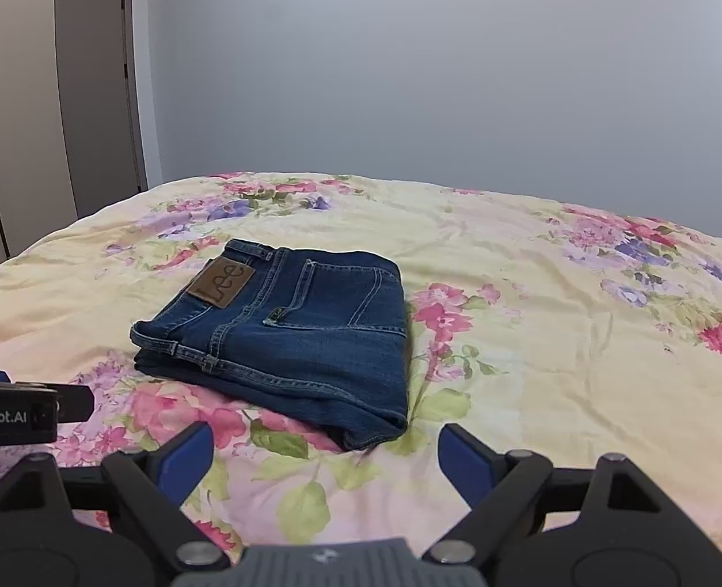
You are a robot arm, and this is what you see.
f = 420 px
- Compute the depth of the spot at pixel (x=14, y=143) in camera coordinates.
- 126.9 cm
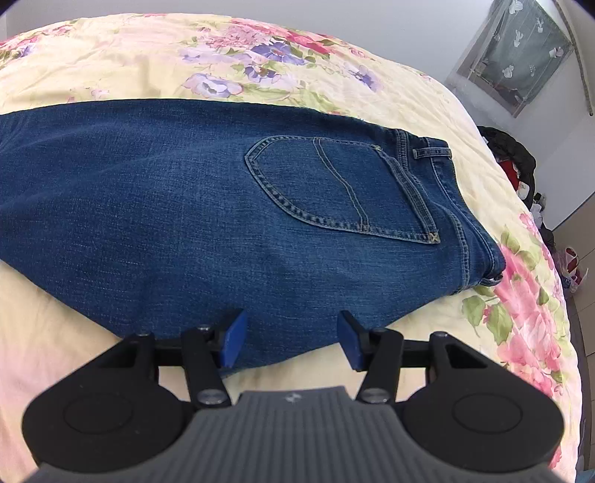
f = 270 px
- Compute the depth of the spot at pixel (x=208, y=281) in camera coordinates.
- 17.0 cm
